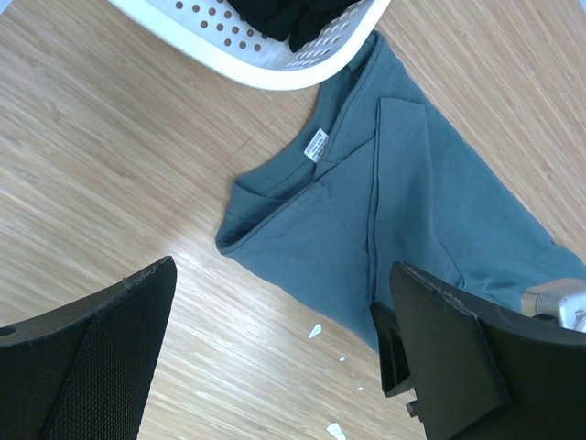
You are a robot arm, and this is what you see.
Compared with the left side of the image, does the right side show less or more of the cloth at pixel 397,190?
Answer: more
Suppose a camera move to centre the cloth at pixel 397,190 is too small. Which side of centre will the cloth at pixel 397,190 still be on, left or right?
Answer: right
